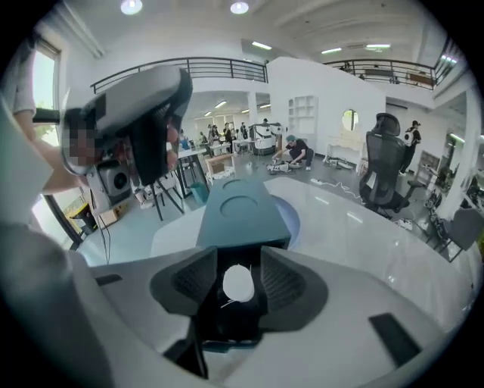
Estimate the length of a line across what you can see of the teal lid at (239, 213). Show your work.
Actual span ≈ 15.2 cm
Opposite edges: (203, 214), (280, 212)
Span in the image = √((280 − 203)² + (214 − 212)²) = 77 px
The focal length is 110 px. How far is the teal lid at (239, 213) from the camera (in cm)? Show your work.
Distance from the camera = focal length × actual span / span in the image = 110 × 15.2 / 77 = 21.7 cm
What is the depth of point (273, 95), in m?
3.776
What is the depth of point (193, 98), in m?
3.426
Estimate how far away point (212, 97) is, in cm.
378.2
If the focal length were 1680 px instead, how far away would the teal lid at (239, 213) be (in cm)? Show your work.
Distance from the camera = focal length × actual span / span in the image = 1680 × 15.2 / 77 = 331.6 cm
